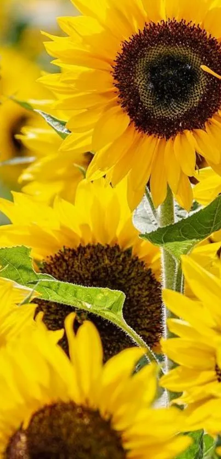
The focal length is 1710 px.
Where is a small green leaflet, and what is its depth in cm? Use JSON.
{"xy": [47, 118], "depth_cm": 179.8}
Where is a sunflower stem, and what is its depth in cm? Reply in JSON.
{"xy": [168, 272], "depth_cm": 170.1}
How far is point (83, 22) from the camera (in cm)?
167.5
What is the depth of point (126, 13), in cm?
167.6
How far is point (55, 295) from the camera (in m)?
1.578
